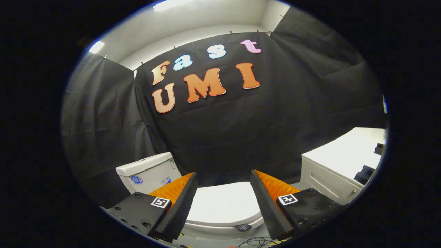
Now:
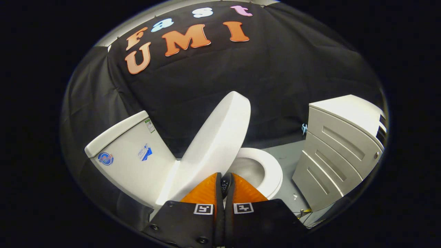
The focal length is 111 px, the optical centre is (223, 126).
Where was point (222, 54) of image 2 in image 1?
[237, 104]
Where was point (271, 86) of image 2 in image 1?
[282, 132]
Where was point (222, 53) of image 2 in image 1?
[237, 103]
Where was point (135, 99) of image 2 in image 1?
[160, 135]
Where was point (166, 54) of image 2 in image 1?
[188, 100]
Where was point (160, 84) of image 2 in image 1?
[182, 127]
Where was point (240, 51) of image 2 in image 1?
[253, 100]
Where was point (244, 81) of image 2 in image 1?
[255, 130]
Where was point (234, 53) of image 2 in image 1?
[247, 103]
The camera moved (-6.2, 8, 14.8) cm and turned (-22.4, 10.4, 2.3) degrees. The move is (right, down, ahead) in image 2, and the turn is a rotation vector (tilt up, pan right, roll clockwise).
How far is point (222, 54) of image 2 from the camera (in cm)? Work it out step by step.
In image 1: (237, 104)
Lens distortion: too large to triangulate
Depth ≈ 82.7 cm
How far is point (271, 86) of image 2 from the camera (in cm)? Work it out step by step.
In image 1: (282, 132)
Lens distortion: too large to triangulate
Depth ≈ 100.7 cm
